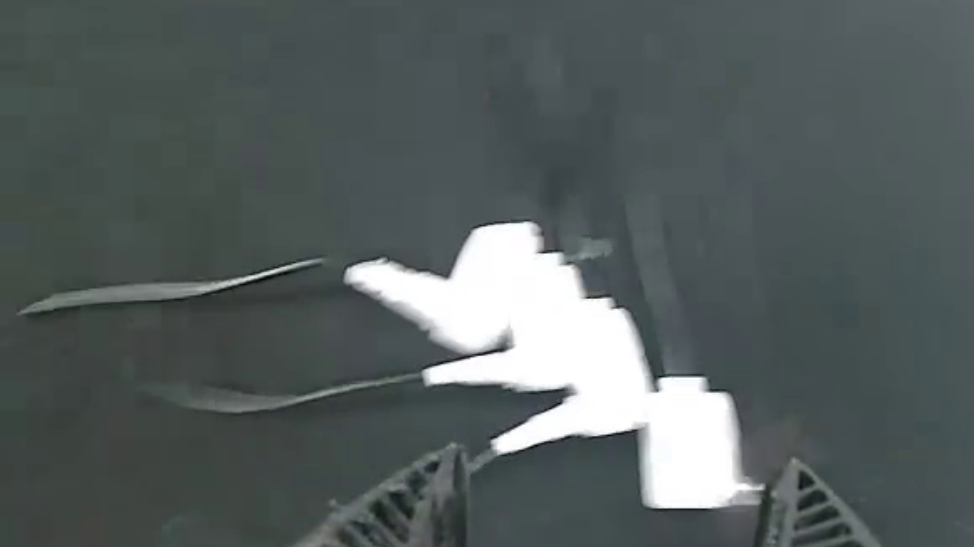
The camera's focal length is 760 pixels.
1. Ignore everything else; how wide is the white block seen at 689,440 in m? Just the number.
0.045
